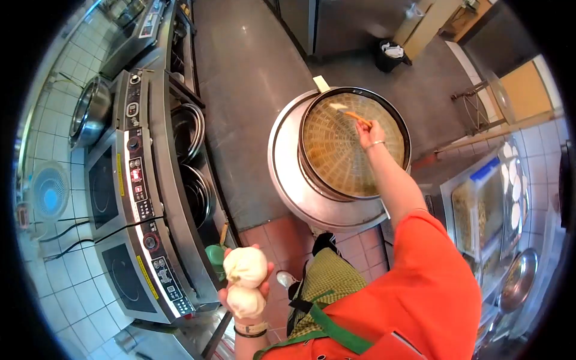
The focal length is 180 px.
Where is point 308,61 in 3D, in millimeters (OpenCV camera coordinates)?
(123, -1008, 1243)

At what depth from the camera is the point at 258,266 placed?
9.27 inches

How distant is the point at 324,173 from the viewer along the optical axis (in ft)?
2.01

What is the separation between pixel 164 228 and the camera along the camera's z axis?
57.7 cm

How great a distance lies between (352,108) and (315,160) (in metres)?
0.25

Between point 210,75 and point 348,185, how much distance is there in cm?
144.4

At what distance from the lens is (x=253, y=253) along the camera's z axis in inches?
9.71

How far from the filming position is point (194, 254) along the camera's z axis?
621mm

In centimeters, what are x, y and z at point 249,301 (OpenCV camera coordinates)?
(-6.4, 17.0, 22.6)

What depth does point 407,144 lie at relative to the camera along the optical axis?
0.58 m

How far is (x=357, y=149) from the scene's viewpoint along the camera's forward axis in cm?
61.9

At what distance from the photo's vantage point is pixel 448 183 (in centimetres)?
40.2

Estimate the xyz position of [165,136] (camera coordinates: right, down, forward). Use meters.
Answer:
(-0.557, -0.215, 0.633)

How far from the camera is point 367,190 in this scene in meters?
0.60

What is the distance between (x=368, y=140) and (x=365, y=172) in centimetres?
17.4
